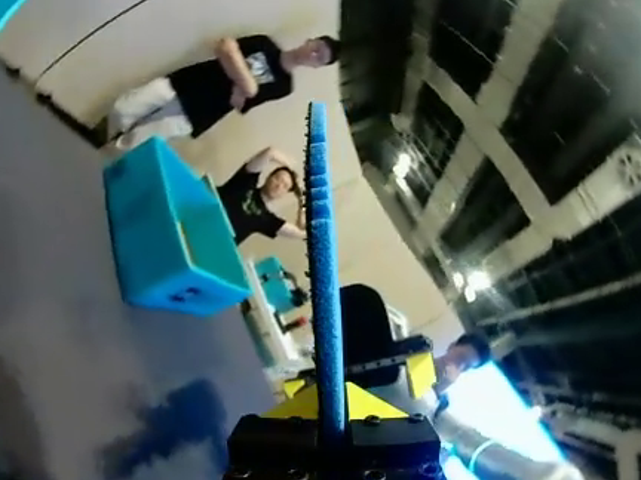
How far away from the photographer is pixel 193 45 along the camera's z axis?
1.450 metres

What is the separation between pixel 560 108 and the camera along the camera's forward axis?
2571 mm

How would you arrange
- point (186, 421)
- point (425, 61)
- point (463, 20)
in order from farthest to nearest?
point (425, 61) → point (463, 20) → point (186, 421)

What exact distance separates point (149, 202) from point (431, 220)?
5941 millimetres

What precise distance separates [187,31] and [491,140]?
12.712 feet

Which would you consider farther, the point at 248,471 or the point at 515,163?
the point at 515,163

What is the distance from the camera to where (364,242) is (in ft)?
8.930

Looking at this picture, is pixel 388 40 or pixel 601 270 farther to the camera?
pixel 388 40

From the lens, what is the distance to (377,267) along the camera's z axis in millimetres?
2576

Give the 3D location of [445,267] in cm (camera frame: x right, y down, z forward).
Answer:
(244.1, 51.2, 576.6)

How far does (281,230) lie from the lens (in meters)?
2.211

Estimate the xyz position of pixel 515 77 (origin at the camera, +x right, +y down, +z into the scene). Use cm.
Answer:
(217.6, -191.9, 272.6)

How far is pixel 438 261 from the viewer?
233.99 inches

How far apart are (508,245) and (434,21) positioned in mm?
3586

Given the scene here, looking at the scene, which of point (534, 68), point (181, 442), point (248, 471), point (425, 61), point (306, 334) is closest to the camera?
point (248, 471)

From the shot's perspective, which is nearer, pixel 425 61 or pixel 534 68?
pixel 534 68

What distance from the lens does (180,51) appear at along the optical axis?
56.44 inches

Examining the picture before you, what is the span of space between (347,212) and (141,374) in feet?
8.581

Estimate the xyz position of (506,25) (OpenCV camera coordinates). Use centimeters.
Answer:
(210.8, -258.8, 255.1)

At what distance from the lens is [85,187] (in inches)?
17.36

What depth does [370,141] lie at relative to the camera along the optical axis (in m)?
6.136

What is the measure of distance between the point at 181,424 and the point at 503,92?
414.9cm

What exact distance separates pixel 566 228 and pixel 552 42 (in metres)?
2.222
